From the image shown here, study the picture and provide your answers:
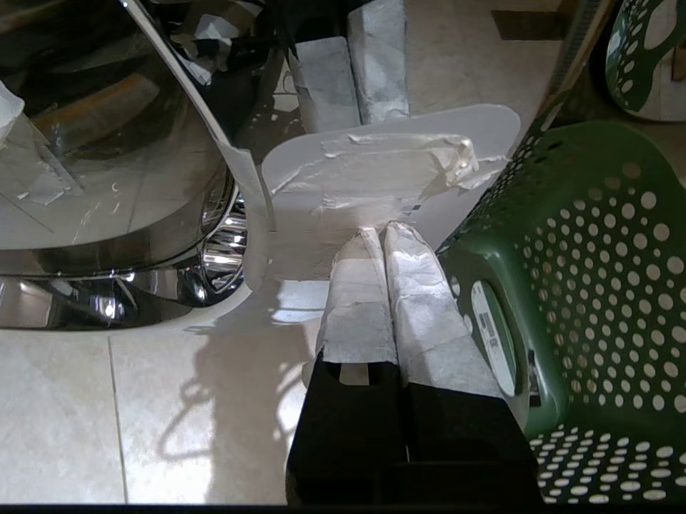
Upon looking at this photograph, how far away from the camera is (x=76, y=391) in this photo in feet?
2.078

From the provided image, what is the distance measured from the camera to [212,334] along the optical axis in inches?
26.66

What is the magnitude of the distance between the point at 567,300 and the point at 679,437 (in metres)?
0.215

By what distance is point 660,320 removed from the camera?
1.735ft

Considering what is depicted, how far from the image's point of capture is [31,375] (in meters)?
0.632

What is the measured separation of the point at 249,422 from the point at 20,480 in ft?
0.959

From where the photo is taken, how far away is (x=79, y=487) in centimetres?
60.0

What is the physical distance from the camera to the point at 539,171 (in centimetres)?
57.6

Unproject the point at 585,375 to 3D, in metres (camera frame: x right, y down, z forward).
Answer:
(0.336, 0.165, 0.643)

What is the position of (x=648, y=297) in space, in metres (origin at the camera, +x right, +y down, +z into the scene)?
(0.356, 0.047, 0.540)

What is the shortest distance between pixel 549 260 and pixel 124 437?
0.639 metres

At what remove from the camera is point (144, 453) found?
620 millimetres

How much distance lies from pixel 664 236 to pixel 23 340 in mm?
818

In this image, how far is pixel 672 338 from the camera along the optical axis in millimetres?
517

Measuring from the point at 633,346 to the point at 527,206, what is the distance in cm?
22.3

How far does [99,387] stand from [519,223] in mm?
640

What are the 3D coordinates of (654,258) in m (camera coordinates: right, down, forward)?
(0.356, 0.002, 0.529)

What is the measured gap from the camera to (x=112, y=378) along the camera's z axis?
644 millimetres
